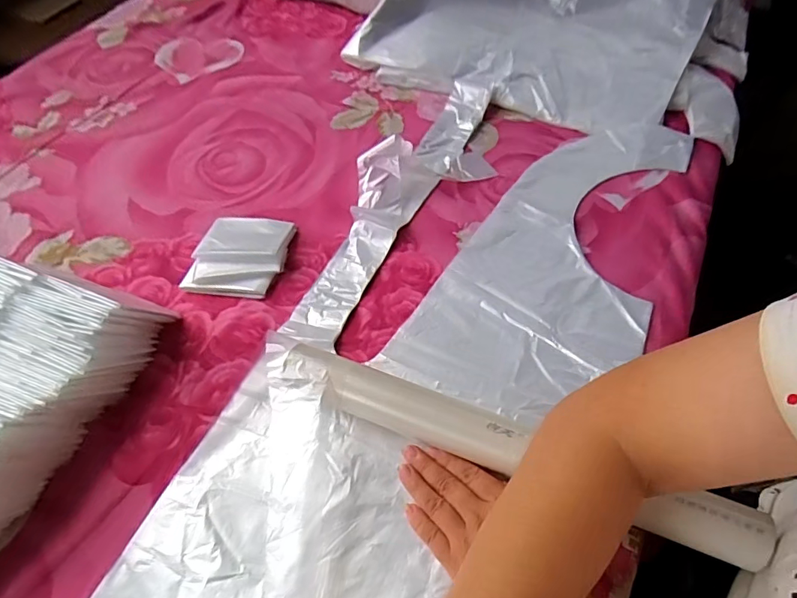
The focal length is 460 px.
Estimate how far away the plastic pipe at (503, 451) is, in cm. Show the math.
Endpoints: (292, 350), (776, 537)
True span ≈ 37.3 cm
Span in pixels = √((776 − 292)² + (537 − 350)²) = 519 px
Distance = focal length × true span / span in pixels = 460 × 37.3 / 519 = 33.1 cm
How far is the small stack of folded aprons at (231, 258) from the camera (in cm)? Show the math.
Endpoints: (180, 289), (295, 226)
True span ≈ 12.9 cm
Span in pixels = √((295 − 180)² + (289 − 226)²) = 131 px
Distance = focal length × true span / span in pixels = 460 × 12.9 / 131 = 45.3 cm
